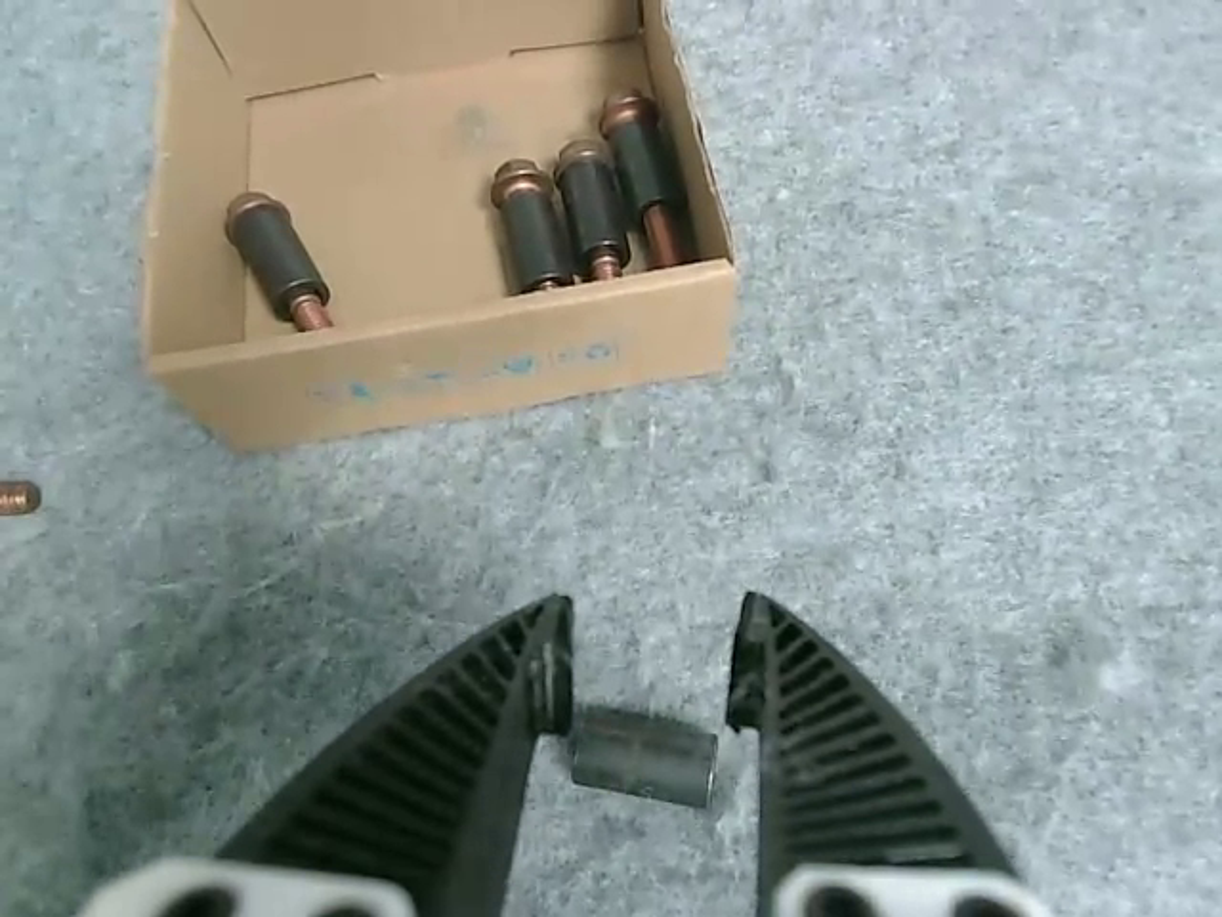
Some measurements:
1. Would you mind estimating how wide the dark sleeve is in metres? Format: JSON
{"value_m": 0.019}
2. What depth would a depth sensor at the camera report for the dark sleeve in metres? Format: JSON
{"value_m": 0.207}
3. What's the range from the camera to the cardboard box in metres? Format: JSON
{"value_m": 0.236}
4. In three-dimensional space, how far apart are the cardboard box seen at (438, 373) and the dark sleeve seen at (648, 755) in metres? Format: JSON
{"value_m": 0.114}
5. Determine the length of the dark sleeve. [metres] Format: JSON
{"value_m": 0.036}
